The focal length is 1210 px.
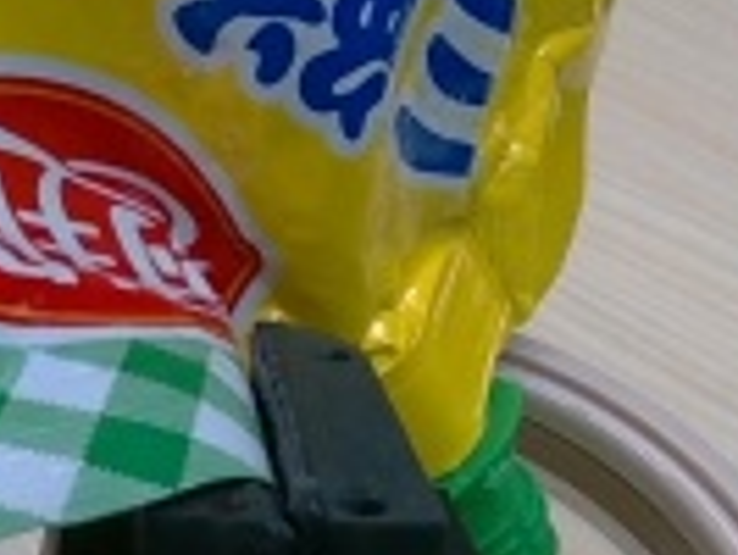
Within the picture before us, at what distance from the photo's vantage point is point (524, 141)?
129 millimetres

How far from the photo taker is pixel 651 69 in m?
0.466

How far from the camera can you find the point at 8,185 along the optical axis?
8.9cm

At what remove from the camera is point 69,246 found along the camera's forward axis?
3.58 inches

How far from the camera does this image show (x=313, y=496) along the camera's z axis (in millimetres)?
80

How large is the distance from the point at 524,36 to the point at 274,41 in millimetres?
32

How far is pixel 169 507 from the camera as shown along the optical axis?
79mm

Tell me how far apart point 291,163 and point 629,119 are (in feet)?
1.126

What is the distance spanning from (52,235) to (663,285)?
0.921 feet

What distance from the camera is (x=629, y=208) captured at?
382mm

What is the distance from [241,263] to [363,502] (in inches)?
1.16

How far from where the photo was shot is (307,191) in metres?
0.102

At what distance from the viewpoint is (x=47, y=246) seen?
9.0 centimetres

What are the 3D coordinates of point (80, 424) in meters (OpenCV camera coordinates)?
(-0.020, 0.010, 0.081)

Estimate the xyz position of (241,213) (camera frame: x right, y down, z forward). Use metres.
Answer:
(-0.011, -0.005, 0.101)

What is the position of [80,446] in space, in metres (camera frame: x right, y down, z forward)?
(-0.020, 0.012, 0.080)
